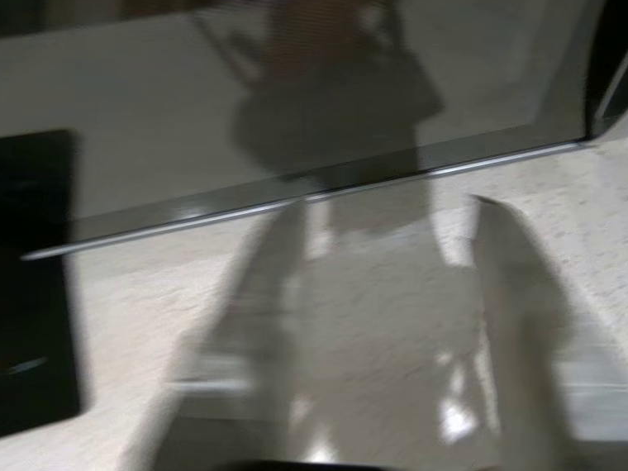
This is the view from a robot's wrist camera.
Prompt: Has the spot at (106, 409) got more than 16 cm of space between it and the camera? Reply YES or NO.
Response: YES

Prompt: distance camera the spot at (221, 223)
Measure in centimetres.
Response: Depth: 37.2 cm.

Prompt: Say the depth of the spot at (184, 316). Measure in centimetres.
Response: Maybe 36.1 cm.

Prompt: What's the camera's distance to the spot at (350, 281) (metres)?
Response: Roughly 0.352 m from the viewpoint.

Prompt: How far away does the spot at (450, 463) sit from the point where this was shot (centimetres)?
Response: That's 31.8 cm.

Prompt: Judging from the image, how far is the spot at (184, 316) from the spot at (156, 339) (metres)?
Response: I get 0.024 m.

